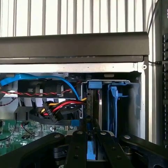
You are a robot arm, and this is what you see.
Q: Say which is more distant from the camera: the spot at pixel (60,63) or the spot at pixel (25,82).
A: spot at pixel (25,82)
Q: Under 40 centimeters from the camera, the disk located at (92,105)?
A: Yes
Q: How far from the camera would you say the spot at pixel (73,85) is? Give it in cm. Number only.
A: 22.0
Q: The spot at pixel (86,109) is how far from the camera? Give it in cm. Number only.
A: 17.7
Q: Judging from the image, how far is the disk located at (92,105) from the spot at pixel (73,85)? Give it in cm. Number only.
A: 5.7
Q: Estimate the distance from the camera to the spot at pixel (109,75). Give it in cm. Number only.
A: 16.4
